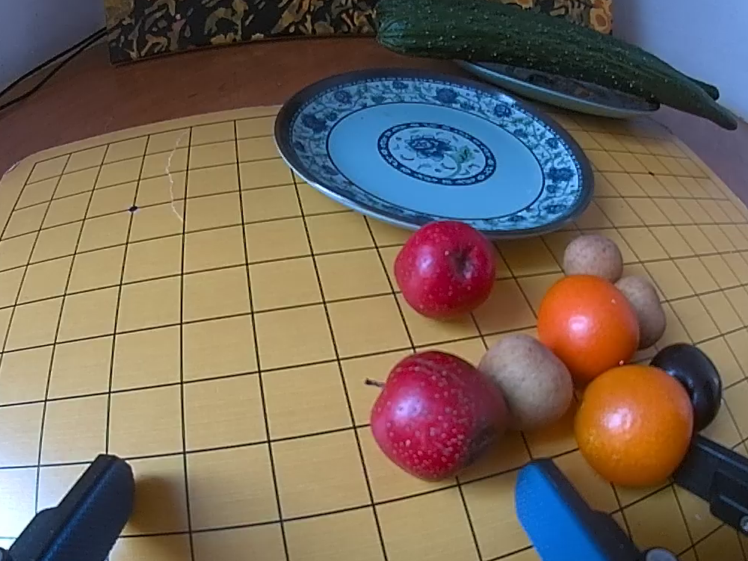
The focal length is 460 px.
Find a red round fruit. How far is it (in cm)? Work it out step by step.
Pixel: (444, 270)
Edges: (433, 222), (459, 313)
Size in pixels = √((459 - 433)² + (313 - 222)²) = 95 px
Physical size ≈ 2.8 cm
Depth = focal length · physical size / size in pixels = 460 · 2.8 / 95 = 13.6 cm
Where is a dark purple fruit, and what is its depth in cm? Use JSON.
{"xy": [685, 361], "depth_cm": 10.7}
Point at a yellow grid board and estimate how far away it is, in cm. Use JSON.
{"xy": [162, 301], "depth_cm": 14.9}
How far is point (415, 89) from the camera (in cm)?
23.3
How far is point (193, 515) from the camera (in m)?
0.107
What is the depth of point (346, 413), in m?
0.125
